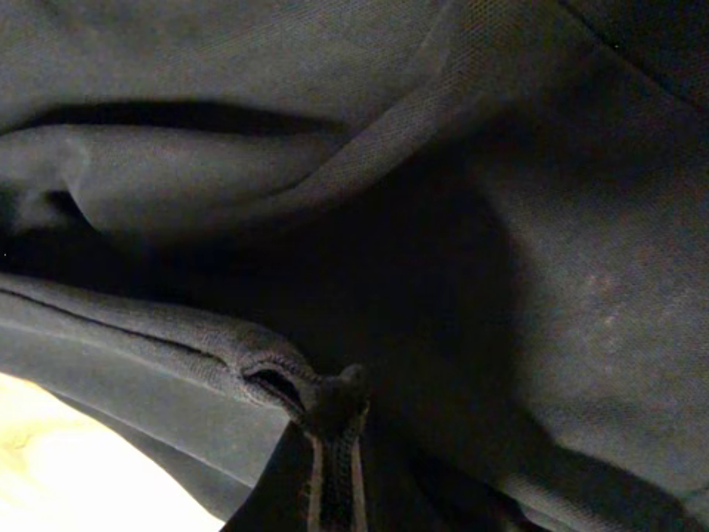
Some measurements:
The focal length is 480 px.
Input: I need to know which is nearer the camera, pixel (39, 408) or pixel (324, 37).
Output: Looking at pixel (39, 408) and pixel (324, 37), what sits nearer the lens is pixel (324, 37).
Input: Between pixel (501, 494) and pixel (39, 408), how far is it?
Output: The vector from pixel (39, 408) to pixel (501, 494) has a length of 21.6 cm.
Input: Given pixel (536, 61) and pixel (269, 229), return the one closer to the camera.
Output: Comparing how far pixel (536, 61) and pixel (269, 229) are from the camera, the nearer is pixel (536, 61).
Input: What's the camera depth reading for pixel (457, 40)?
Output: Pixel (457, 40) sits 11.8 cm from the camera.
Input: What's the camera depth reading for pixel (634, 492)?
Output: The depth at pixel (634, 492) is 14.8 cm.
